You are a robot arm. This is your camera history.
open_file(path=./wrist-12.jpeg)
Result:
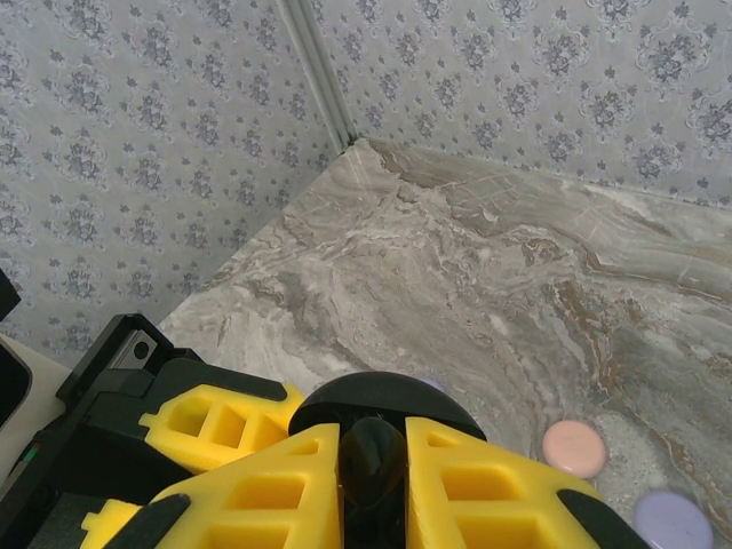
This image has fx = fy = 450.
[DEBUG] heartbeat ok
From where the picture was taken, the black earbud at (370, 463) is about 3.1 inches away.
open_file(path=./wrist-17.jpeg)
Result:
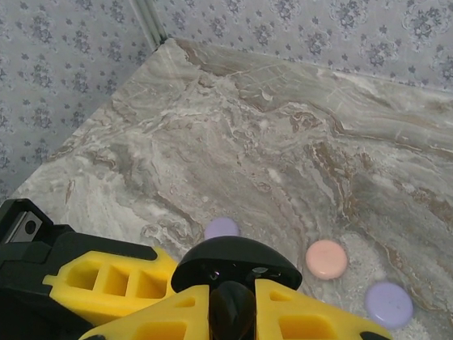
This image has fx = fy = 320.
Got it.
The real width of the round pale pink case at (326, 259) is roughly 1.9 inches.
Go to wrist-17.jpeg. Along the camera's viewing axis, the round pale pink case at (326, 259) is 15.3 inches out.
